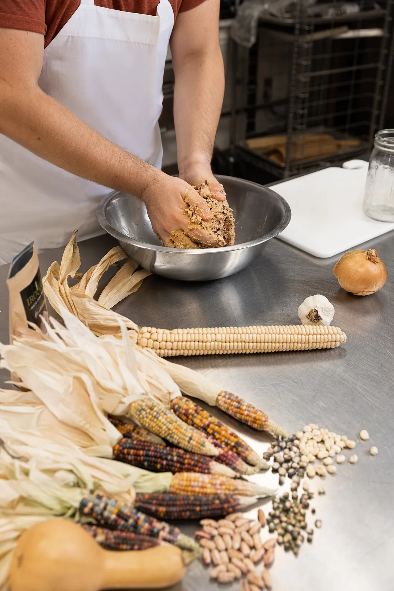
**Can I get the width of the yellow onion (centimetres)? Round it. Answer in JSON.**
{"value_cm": 8}

